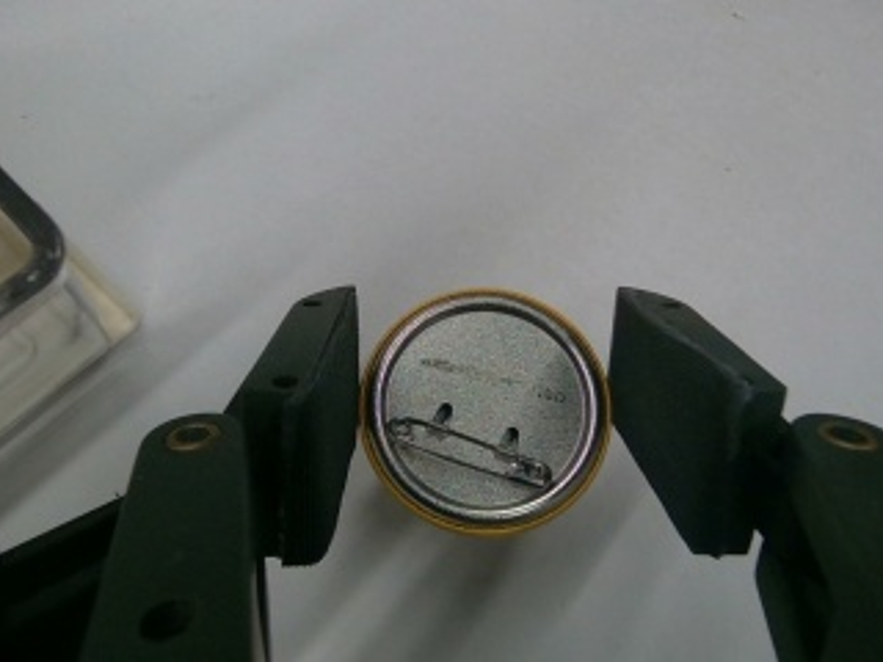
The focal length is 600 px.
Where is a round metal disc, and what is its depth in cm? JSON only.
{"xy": [484, 398], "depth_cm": 10.4}
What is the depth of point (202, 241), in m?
0.147
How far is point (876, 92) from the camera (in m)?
0.184
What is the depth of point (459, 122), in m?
0.168
